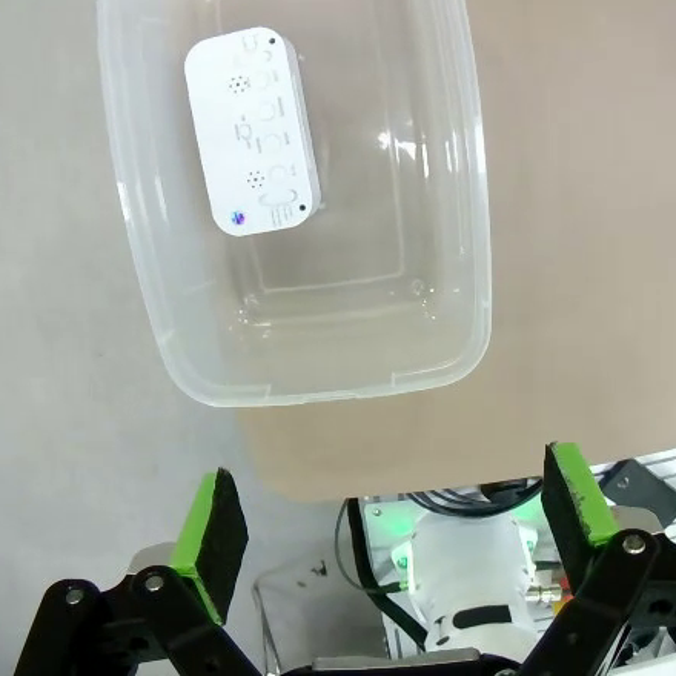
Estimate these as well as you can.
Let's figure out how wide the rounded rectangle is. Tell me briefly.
About 7.5 centimetres.

